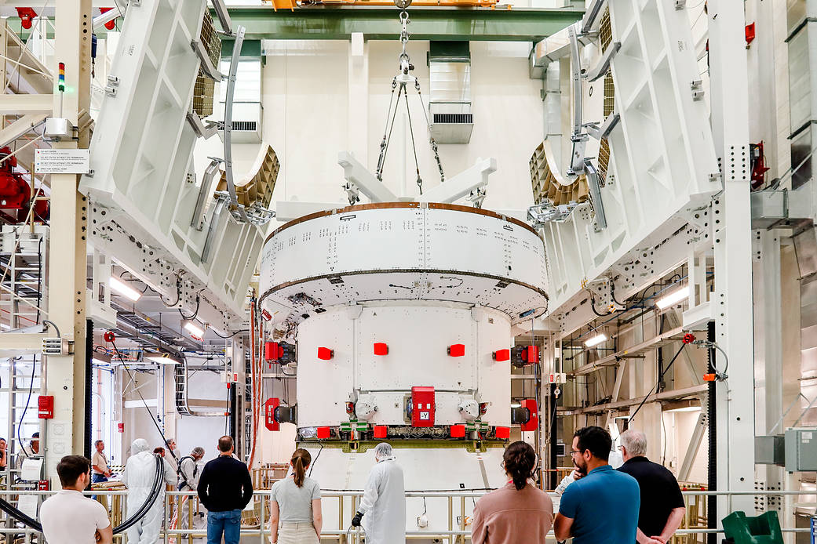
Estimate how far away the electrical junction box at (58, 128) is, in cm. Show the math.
Endpoints: (44, 129), (73, 129)
True span ≈ 30.7 cm
Apparent span = 73 - 44 = 29 px
Focal length ≈ 780 px
Depth = focal length · true span / apparent span = 780 · 30.7 / 29 = 825.7 cm
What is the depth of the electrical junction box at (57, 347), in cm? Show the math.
Endpoints: (41, 346), (72, 346)
True span ≈ 30.5 cm
Apparent span = 72 - 41 = 31 px
Depth = focal length · true span / apparent span = 780 · 30.5 / 31 = 767.4 cm
